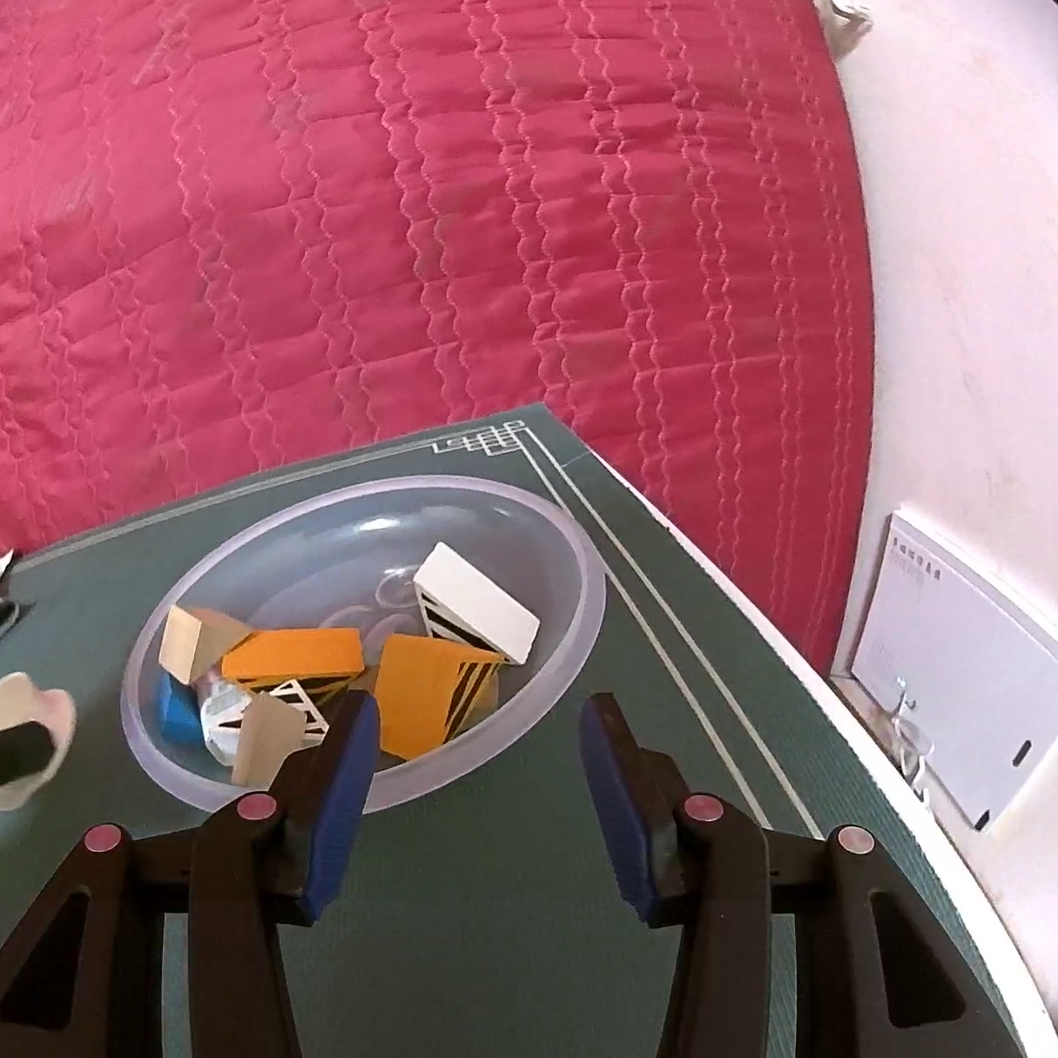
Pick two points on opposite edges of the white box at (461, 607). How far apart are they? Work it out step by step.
True size ≈ 5.9 cm
Endpoints: (416, 572), (527, 658)
Apparent size = √((527 - 416)² + (658 - 572)²) = 140 px
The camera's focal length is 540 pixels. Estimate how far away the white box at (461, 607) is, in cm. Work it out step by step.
Distance = focal length · true size / apparent size = 540 · 5.9 / 140 = 22.8 cm
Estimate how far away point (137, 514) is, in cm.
48.1
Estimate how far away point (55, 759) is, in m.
0.147
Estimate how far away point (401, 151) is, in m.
0.375
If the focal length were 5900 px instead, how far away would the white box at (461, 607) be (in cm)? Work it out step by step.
Distance = focal length · true size / apparent size = 5900 · 5.9 / 140 = 248.6 cm
